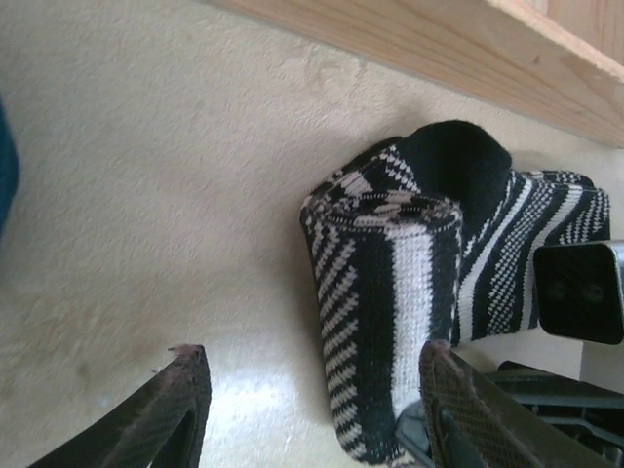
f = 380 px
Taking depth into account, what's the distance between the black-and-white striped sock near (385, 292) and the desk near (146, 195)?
7.0 cm

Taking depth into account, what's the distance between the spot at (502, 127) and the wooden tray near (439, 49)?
8.1 cm

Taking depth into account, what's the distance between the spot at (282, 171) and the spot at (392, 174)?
3.7 cm

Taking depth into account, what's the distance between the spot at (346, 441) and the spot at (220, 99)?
11.7 cm

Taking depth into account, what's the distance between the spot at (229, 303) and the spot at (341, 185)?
5.1 cm

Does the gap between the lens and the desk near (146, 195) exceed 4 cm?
Yes

